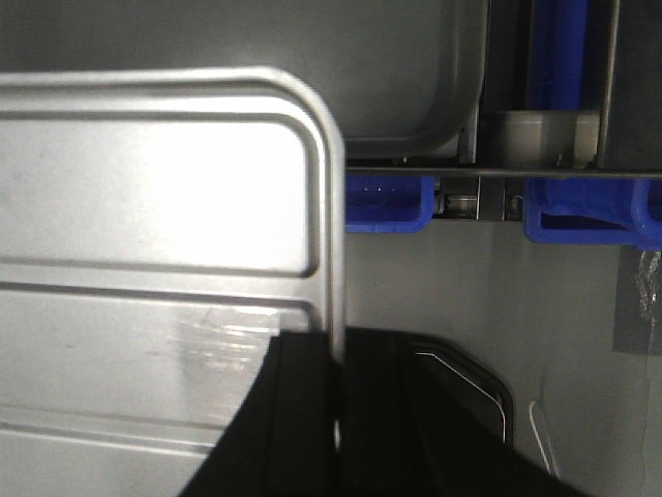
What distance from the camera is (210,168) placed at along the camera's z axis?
0.141 m

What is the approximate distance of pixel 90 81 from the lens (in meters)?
0.138

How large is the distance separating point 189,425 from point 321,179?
8.9 centimetres

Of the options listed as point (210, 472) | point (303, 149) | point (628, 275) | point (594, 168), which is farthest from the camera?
point (628, 275)

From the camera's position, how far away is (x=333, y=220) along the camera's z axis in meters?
0.133

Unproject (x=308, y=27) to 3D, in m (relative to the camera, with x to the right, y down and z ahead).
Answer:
(-0.011, -0.107, 0.270)

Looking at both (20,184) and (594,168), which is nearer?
(20,184)

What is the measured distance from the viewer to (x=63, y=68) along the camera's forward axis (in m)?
0.285

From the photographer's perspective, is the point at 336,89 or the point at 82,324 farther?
the point at 336,89

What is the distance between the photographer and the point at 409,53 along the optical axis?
26.6 cm

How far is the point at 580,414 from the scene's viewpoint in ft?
3.229

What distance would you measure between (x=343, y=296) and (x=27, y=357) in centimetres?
11.0

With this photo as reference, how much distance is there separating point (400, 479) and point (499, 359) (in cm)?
100.0

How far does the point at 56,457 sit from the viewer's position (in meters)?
0.174

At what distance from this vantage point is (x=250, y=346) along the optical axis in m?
0.148

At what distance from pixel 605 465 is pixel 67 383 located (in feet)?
3.583

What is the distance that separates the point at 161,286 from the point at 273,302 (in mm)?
35

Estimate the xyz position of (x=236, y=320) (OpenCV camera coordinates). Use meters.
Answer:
(-0.027, 0.026, 0.148)

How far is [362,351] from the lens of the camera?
0.105 meters

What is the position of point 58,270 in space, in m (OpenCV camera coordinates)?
(-0.083, 0.012, 0.157)

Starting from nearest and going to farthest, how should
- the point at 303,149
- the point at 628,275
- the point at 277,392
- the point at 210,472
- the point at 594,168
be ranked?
the point at 210,472
the point at 277,392
the point at 303,149
the point at 594,168
the point at 628,275

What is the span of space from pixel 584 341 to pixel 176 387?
98.3 cm

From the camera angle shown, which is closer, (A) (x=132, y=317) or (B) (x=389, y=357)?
(B) (x=389, y=357)
